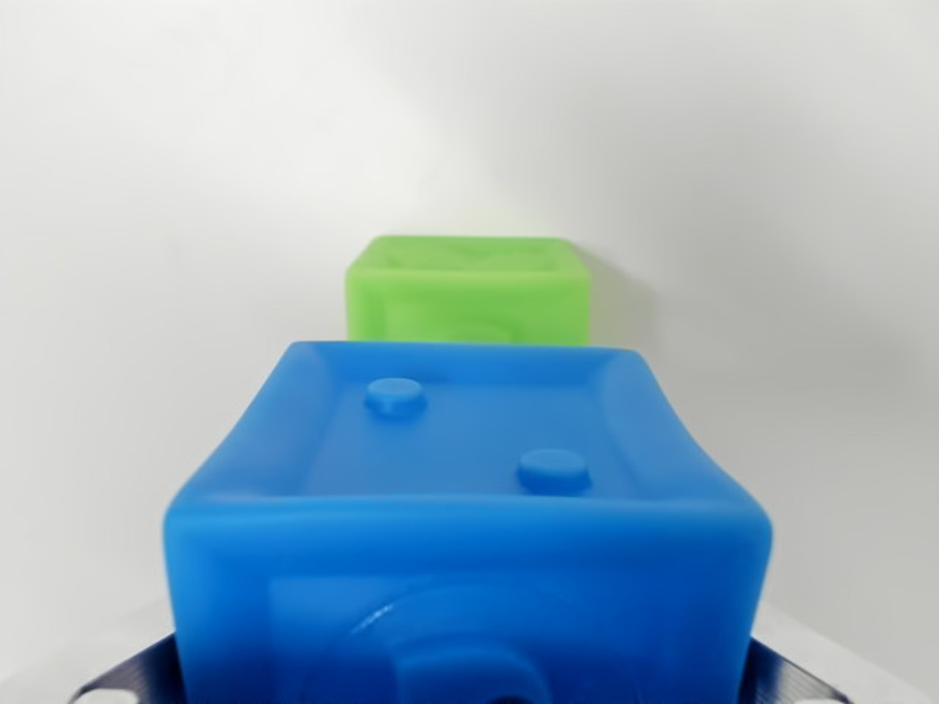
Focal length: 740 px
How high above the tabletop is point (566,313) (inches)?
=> 1.9
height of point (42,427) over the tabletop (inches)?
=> 0.0
